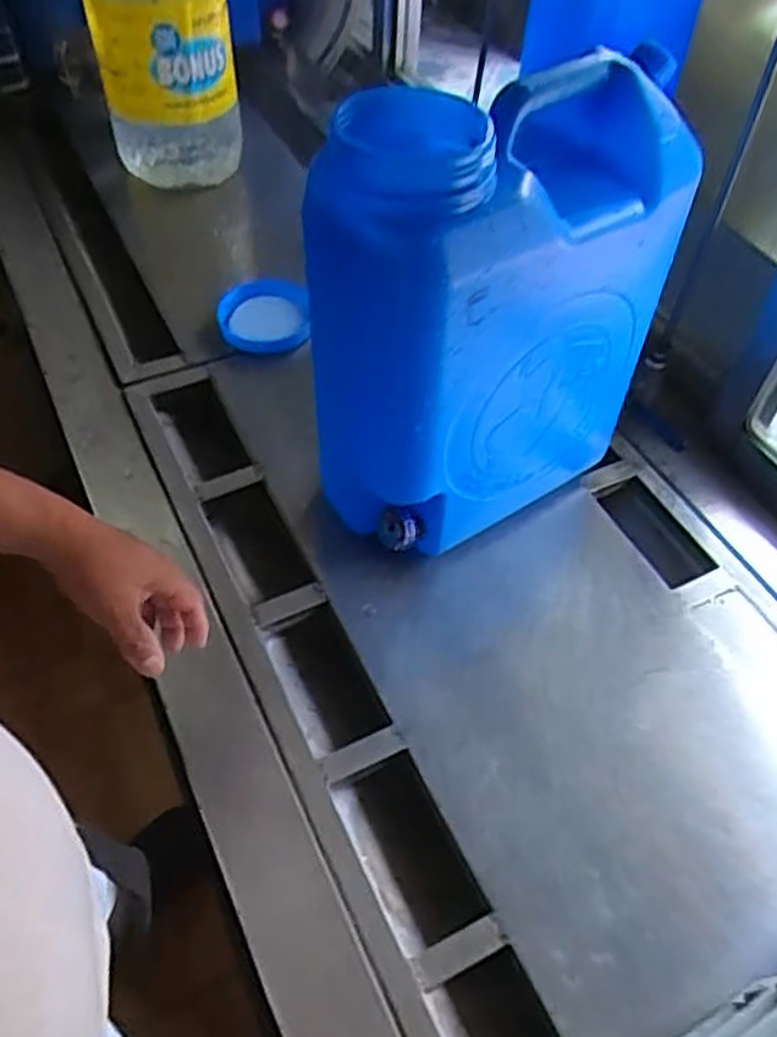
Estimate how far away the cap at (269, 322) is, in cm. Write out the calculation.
Edge pixels: (216, 318), (309, 318)
Real span ≈ 12.5 cm
Span in pixels = 309 - 216 = 93 px
Focal length ≈ 780 px
Distance from the camera = focal length * real span / span in pixels = 780 * 12.5 / 93 = 104.8 cm
